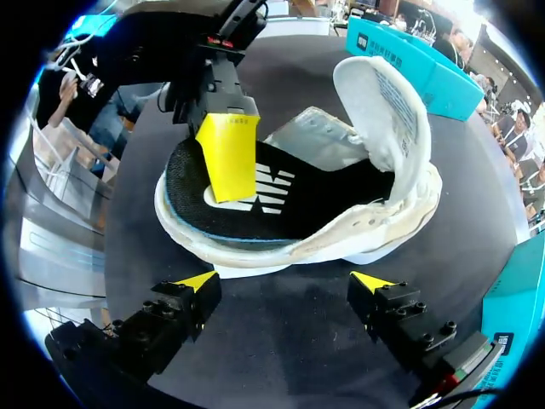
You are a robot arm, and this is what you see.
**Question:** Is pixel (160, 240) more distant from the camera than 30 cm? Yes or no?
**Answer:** no

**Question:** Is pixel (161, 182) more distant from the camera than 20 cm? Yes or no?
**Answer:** no

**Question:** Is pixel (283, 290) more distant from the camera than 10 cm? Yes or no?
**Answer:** yes

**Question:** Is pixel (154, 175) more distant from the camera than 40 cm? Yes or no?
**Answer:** no

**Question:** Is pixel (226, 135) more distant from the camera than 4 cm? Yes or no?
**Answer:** yes

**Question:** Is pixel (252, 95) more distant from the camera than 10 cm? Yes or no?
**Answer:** yes

